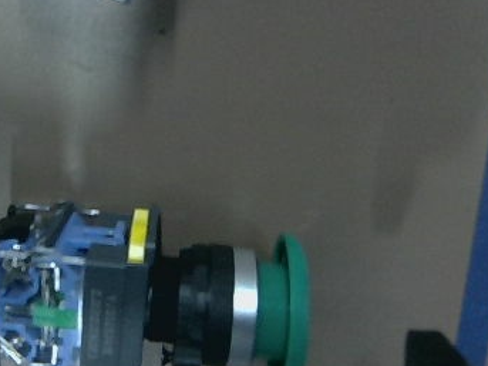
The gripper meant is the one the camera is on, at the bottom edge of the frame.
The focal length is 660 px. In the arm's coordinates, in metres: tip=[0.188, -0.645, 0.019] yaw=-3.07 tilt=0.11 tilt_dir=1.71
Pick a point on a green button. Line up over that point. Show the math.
Green button: pixel (142, 302)
Going straight down, the gripper lands at: (197, 348)
Error right in the picture ≈ -0.013 m
Error up in the picture ≈ 0.013 m
Picture right, in the arm's axes = (cos(yaw), sin(yaw)) = (cos(-3.07), sin(-3.07)) = (-0.997, -0.072)
Picture up, in the arm's axes = (-sin(yaw), cos(yaw)) = (0.072, -0.997)
Move = error right * picture right + error up * picture up = -0.013 * (-0.997, -0.072) + 0.013 * (0.072, -0.997) = (0.014, -0.012) m
New position = tip + move = (0.188, -0.645) + (0.014, -0.012) = (0.202, -0.657) m
Distance to move = sqrt(0.014^2 + (-0.012)^2) = 0.018 m
Lined up already (within 0.02 m)? 0.018 < 0.02, so yes
